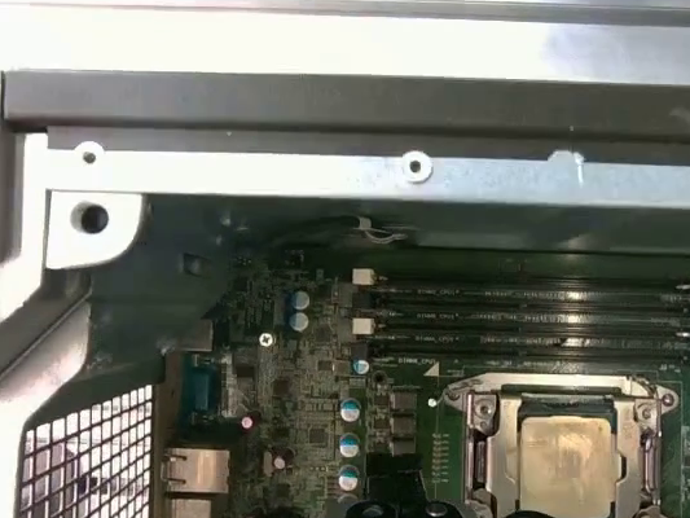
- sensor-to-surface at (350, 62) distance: 259 mm
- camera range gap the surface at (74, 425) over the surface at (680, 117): 62 mm
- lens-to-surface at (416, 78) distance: 78 mm
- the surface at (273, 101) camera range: 79 mm
